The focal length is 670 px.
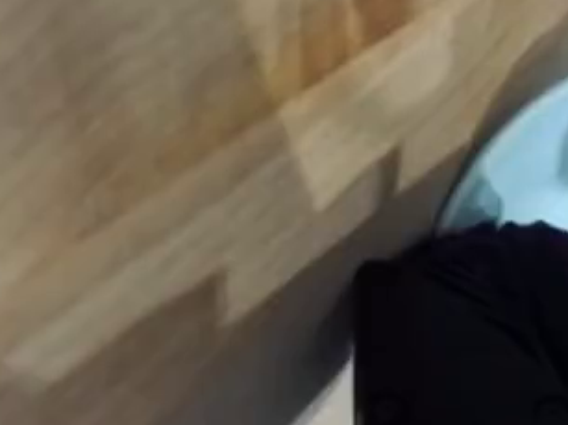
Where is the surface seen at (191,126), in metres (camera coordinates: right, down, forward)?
(-0.011, -0.011, 0.085)

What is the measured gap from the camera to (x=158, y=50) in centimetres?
7.5

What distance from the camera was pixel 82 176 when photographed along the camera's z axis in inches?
2.93

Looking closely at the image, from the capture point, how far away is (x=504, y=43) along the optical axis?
0.563ft

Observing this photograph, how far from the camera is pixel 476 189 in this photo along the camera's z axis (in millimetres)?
189

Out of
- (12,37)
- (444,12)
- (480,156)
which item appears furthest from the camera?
(480,156)

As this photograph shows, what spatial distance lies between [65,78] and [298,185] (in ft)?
0.178

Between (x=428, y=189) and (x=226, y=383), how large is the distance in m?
0.086

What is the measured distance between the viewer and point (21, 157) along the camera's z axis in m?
0.067

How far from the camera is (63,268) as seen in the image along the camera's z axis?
7.8 cm

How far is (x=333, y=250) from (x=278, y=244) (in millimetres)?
23

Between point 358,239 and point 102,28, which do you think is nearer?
point 102,28

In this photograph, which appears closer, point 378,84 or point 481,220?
point 378,84

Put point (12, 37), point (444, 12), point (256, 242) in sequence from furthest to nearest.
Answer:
point (444, 12) > point (256, 242) > point (12, 37)

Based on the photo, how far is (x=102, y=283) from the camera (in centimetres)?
8.5

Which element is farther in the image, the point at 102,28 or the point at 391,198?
the point at 391,198

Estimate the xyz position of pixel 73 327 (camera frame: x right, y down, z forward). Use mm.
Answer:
(-25, 14, 84)

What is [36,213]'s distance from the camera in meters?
0.071

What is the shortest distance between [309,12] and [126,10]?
0.033 m

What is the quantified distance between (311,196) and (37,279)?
5.6 cm

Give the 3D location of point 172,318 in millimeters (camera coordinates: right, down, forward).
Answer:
(-16, 16, 102)

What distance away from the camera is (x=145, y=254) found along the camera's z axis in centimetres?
8.9
